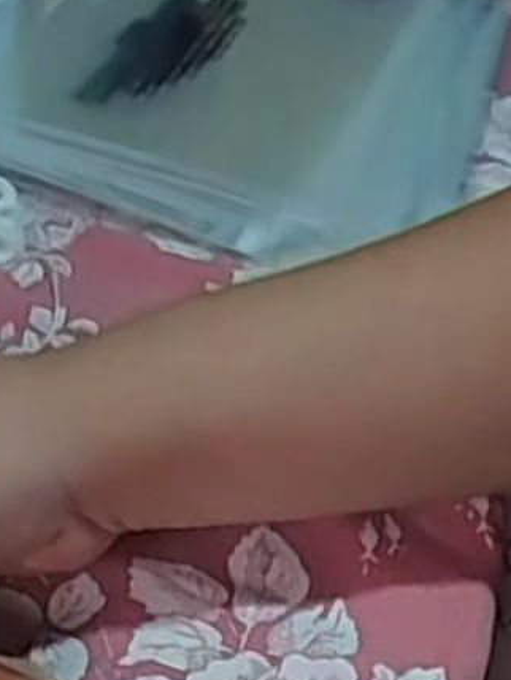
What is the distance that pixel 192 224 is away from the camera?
50.8 cm

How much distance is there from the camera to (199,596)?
0.386 m

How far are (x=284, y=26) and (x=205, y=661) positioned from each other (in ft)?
1.144

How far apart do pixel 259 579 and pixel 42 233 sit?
0.196 meters

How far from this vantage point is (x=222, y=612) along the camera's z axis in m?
0.380

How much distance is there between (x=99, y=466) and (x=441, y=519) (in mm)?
142

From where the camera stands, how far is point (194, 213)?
0.510 metres

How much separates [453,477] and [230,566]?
8.8cm

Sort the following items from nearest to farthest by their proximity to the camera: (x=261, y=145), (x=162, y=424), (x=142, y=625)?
1. (x=162, y=424)
2. (x=142, y=625)
3. (x=261, y=145)

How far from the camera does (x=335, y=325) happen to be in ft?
1.110

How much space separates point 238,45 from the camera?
583 millimetres

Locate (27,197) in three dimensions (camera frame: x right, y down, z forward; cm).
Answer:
(-10.1, -6.3, 52.4)

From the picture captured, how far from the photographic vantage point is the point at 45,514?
32.8 cm

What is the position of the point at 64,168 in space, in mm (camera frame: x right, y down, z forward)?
(-85, -75, 524)

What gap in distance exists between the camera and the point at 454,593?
0.386m

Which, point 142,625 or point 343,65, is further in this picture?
point 343,65

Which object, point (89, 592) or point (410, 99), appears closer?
point (89, 592)

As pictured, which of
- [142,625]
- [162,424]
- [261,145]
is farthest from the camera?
[261,145]

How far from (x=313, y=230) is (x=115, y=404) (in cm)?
20.7

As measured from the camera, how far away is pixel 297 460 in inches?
13.52

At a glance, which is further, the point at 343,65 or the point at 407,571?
the point at 343,65

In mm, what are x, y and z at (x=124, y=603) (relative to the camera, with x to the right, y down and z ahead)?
(-44, 89, 386)

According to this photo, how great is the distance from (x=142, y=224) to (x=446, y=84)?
0.568 feet
